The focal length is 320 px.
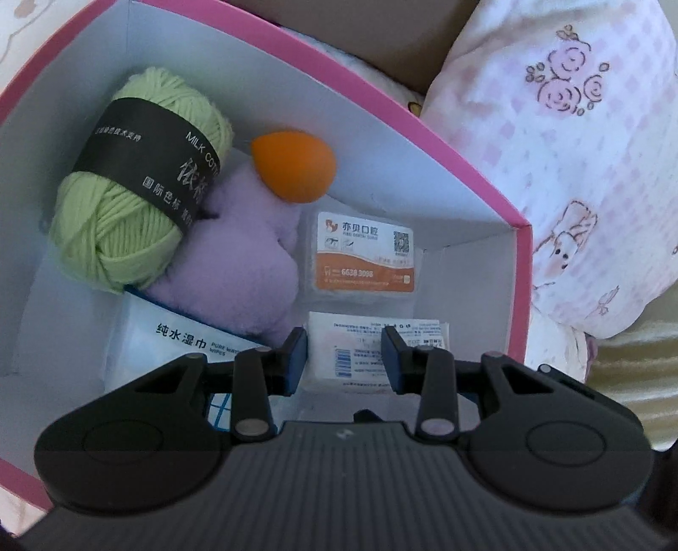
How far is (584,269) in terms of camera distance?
324 mm

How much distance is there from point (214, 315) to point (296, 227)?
0.074 metres

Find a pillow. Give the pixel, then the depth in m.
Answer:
(572, 148), 0.212 m

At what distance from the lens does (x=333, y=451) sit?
2.12 inches

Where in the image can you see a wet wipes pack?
(178, 348)

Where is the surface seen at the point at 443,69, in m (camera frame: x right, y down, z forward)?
(0.086, -0.166, 0.225)

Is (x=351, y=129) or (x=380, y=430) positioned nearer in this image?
(x=380, y=430)

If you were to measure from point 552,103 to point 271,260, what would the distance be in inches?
9.64

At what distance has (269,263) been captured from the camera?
17.5 cm

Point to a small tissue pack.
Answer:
(369, 352)

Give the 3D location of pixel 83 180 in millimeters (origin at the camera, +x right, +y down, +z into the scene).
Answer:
(-107, -34, 96)

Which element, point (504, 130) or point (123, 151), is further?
point (504, 130)

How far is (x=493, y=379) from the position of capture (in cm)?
7.8

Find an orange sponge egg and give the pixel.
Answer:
[295, 168]

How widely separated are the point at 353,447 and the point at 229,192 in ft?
0.503

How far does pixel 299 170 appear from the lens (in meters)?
0.171

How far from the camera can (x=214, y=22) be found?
10.5 cm

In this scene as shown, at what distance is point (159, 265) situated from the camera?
13.4 centimetres

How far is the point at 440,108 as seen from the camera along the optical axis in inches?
8.62

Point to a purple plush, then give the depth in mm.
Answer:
(237, 263), 163 mm

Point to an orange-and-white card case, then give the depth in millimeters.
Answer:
(365,259), 208 millimeters

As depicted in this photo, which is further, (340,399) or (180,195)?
(340,399)

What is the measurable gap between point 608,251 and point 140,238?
1.539ft
